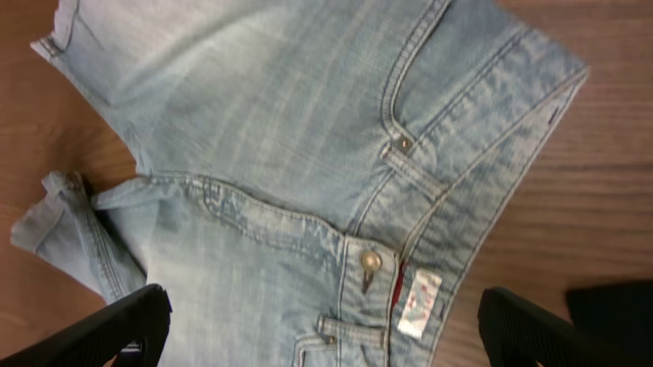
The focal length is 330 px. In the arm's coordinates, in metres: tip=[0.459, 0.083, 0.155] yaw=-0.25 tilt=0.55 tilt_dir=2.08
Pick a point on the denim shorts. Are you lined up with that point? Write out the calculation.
Denim shorts: pixel (334, 125)
Spot straight below the gripper: (410, 221)
Gap right in the image ~ -0.061 m
Gap up in the image ~ 0.073 m
Image right, in the arm's axes = (cos(yaw), sin(yaw)) = (cos(-0.25), sin(-0.25)) = (0.969, -0.247)
Image up, in the arm's axes = (-sin(yaw), cos(yaw)) = (0.247, 0.969)
Move = gap right * image right + gap up * image up = -0.061 * (0.969, -0.247) + 0.073 * (0.247, 0.969) = (-0.041, 0.086) m
Target = tip + move = (0.459, 0.083) + (-0.041, 0.086) = (0.418, 0.169) m
Distance to move = sqrt((-0.041)**2 + 0.086**2) = 0.095 m
Lined up (within 0.02 m)? 0.095 >= 0.02, so no
